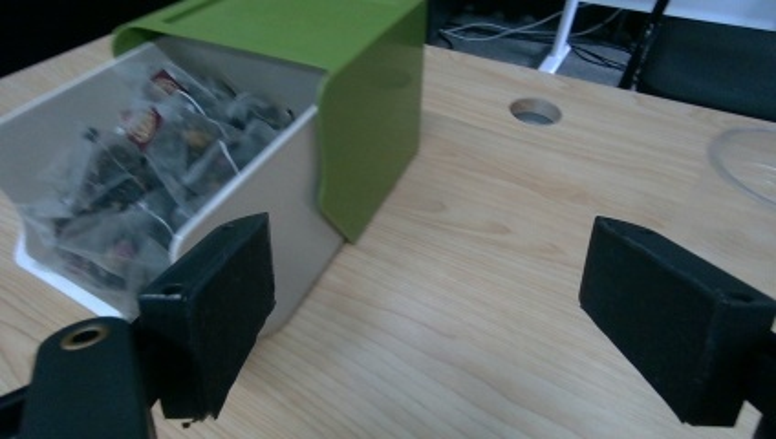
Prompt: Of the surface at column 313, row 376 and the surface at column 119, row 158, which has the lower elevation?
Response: the surface at column 313, row 376

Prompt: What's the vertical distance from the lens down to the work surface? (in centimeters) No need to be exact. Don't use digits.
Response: twenty-two centimetres

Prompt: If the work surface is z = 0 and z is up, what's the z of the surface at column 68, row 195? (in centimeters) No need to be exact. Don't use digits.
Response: nine centimetres

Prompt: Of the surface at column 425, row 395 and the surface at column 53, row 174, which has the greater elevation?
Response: the surface at column 53, row 174

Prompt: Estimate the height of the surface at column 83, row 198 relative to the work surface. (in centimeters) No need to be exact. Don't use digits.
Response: nine centimetres

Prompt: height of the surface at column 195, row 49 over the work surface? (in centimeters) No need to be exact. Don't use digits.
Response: eleven centimetres

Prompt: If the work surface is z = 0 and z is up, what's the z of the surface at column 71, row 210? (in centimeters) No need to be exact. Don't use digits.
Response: nine centimetres

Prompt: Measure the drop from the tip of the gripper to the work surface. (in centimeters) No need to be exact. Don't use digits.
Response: thirteen centimetres

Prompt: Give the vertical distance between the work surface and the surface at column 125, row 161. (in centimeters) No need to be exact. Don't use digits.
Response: ten centimetres

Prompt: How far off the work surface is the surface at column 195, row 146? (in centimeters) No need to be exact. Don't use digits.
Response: eleven centimetres

